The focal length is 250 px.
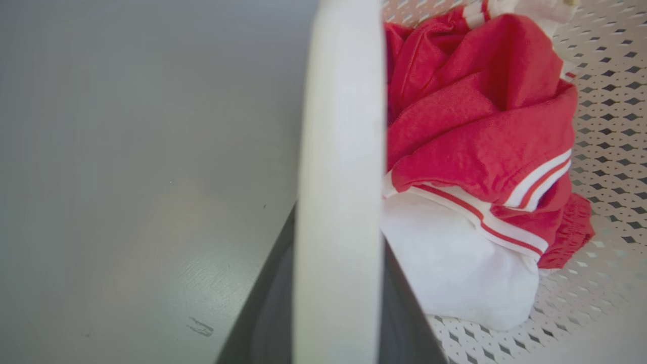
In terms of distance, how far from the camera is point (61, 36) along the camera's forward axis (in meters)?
0.133

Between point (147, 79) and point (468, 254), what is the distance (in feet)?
0.716

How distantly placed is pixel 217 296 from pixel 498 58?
0.235 meters

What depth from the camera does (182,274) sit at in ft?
0.550

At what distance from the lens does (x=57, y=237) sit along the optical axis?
14.3 centimetres

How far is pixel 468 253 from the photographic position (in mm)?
147

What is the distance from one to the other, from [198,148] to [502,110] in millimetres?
178

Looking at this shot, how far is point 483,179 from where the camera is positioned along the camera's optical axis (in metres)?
0.125

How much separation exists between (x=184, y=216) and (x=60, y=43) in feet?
0.408

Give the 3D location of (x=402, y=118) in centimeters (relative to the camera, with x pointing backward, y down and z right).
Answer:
(-13.8, -3.1, 4.4)

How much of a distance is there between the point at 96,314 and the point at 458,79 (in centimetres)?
27.2

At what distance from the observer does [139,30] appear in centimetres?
13.7

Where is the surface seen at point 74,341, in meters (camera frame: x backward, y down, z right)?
(-0.157, 0.116, -0.172)

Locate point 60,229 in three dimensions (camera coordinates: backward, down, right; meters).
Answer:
(-0.143, 0.034, -0.162)

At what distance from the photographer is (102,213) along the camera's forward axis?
0.146 m

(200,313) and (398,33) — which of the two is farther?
(200,313)

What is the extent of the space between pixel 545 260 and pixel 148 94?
0.288 m

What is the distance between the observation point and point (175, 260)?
0.540 feet

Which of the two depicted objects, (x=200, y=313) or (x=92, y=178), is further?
(x=200, y=313)

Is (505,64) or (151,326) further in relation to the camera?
(151,326)

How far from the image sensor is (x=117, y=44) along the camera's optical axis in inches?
5.32
